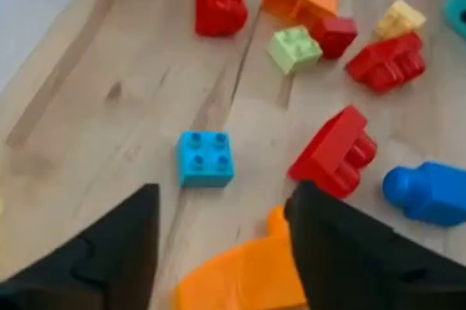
Sweeping a ruler's edge top-to-bottom across the picture, which object does it meet first, the small blue square block at pixel (x=205, y=156) or the orange wedge block at pixel (x=244, y=275)?
[1] the orange wedge block
[2] the small blue square block
[2] the small blue square block
With y measured upward from the image's bottom edge, is the y of the small blue square block at pixel (x=205, y=156) greater than the y of the orange wedge block at pixel (x=244, y=275)?
[1] no
[2] yes
[2] yes
